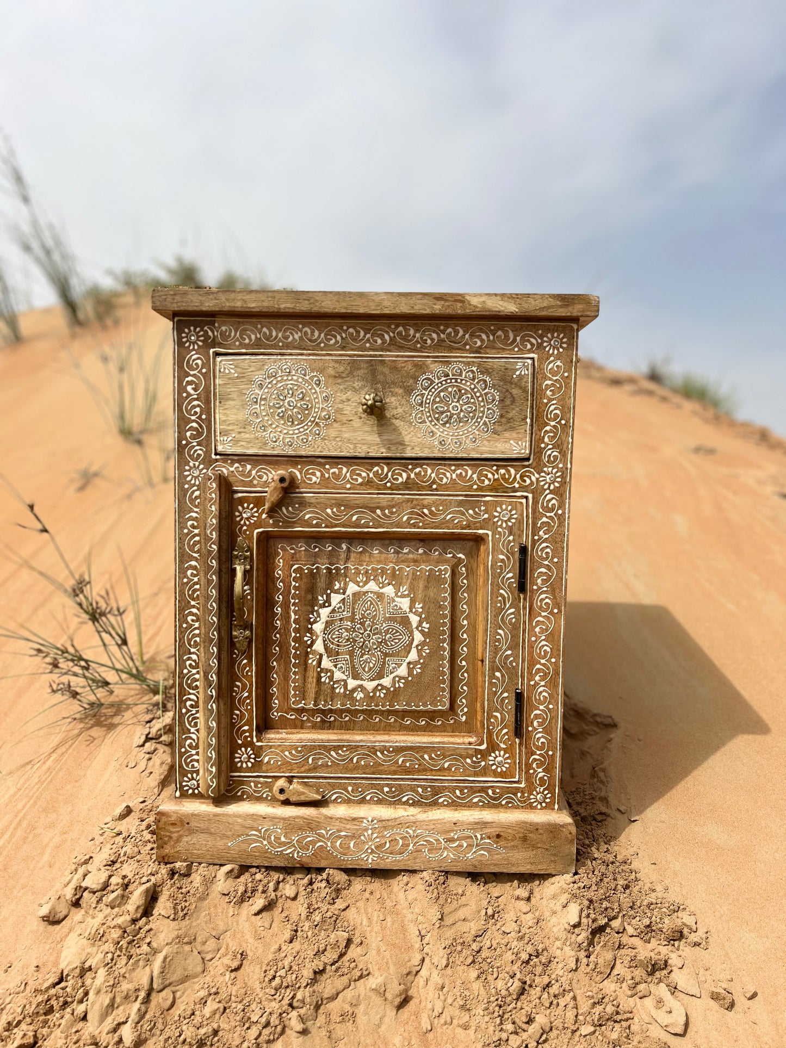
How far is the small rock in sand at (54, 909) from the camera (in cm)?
77.3
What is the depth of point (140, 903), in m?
0.768
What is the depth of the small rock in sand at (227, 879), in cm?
79.9
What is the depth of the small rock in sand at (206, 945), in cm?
75.1
